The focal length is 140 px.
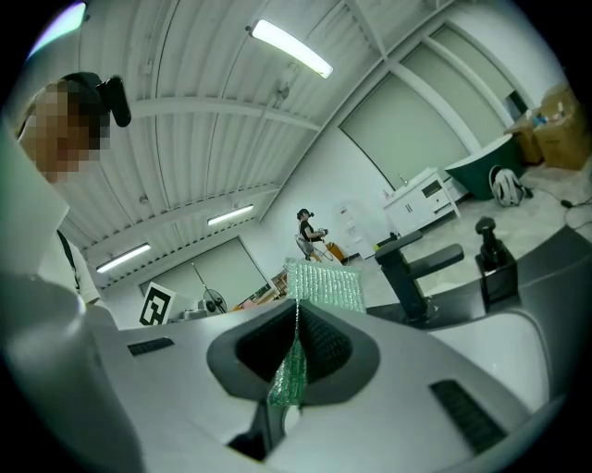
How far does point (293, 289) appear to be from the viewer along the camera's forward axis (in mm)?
124

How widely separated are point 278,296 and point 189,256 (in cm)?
298.7

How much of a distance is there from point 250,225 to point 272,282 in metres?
2.167

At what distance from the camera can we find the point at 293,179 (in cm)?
357.3

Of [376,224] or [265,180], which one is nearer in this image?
[376,224]

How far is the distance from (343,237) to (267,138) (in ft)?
8.700

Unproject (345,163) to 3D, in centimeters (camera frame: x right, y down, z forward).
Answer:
(101.0, -144.9, 259.6)

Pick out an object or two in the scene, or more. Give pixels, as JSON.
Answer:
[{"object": "scrubber", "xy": [324, 288]}]

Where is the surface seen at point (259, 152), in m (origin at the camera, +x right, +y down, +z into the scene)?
(-0.686, -1.511, 2.352)

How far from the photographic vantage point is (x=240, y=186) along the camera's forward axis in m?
2.912

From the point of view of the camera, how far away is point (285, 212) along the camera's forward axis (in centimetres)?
421.4

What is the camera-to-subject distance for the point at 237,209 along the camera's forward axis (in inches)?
118.42

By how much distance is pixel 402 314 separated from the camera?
255 millimetres

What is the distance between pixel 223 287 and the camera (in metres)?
3.797

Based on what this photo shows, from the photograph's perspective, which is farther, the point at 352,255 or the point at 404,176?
the point at 352,255

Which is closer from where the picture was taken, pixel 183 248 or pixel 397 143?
pixel 397 143

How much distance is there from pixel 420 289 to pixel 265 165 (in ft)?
10.412

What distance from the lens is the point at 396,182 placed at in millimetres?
2149
